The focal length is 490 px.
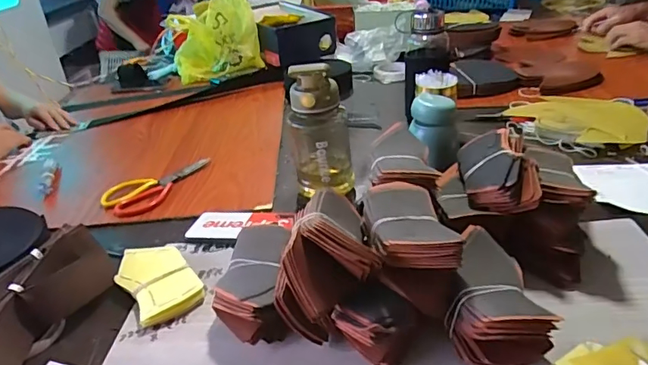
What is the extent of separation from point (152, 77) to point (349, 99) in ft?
2.346

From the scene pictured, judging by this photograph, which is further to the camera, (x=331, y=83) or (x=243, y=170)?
(x=243, y=170)

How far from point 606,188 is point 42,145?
1.142m

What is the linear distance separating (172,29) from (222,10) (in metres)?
0.278

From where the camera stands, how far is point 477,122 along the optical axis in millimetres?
1012

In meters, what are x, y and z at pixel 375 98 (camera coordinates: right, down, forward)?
(0.129, -0.212, 1.247)

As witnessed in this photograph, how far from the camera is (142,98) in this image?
137.3 centimetres

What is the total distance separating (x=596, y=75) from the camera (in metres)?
1.166

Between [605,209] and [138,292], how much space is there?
2.090ft

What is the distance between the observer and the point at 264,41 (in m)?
1.462

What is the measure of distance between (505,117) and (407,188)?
1.768 ft

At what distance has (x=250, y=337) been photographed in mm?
513

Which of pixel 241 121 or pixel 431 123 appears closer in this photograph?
pixel 431 123

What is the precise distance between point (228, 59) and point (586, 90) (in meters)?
0.955

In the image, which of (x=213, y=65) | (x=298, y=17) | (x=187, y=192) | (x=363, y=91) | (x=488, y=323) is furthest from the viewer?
(x=298, y=17)

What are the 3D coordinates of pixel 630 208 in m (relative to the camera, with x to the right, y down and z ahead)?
(0.432, 0.037, 0.693)

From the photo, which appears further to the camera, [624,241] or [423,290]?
[624,241]

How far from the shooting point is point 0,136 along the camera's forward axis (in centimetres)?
105.4

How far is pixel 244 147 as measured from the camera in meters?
1.009

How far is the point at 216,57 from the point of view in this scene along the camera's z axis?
1487 millimetres

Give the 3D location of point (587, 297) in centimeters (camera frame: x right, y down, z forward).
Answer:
(29.3, 12.7, 54.7)

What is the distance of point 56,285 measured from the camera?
1.904ft

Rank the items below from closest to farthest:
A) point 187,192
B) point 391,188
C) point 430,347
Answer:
point 430,347, point 391,188, point 187,192
